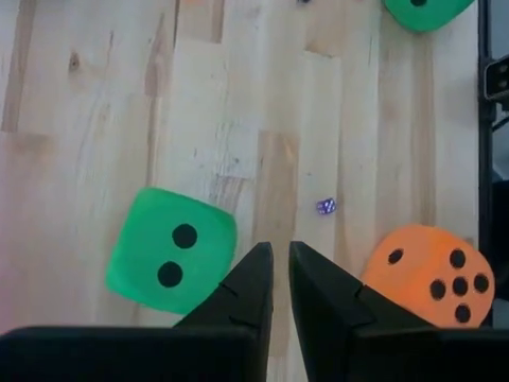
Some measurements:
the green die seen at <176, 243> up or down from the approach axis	down
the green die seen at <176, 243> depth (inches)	9
